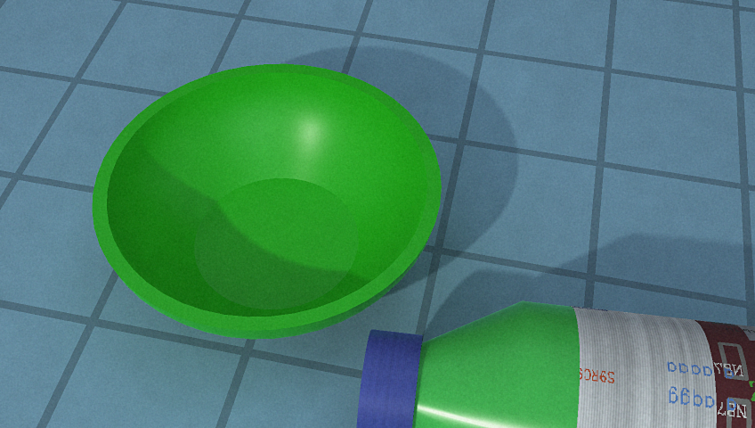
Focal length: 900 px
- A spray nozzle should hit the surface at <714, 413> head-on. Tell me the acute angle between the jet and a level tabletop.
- 74 deg
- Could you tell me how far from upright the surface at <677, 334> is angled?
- 65 deg
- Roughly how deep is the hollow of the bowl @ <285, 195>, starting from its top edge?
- 0.028 meters
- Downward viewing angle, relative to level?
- 51 deg
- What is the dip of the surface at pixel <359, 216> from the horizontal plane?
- 40 deg
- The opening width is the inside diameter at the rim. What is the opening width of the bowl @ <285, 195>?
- 0.092 meters
